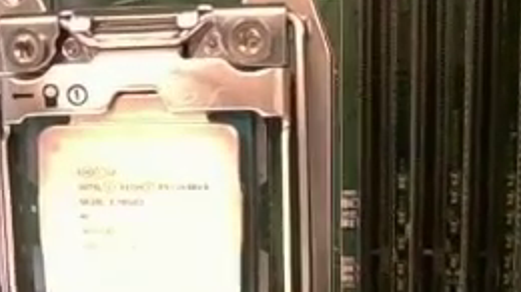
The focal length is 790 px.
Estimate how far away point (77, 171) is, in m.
0.16
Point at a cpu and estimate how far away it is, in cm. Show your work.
Location: (143, 217)
Opposite edges: (41, 224), (243, 224)
Apparent size = 243 - 41 = 202 px
Physical size ≈ 4.2 cm
Depth = focal length * physical size / apparent size = 790 * 4.2 / 202 = 16.4 cm
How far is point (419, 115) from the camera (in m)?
0.15
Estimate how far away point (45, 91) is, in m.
0.16
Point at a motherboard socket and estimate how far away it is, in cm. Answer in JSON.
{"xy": [291, 193], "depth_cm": 15.6}
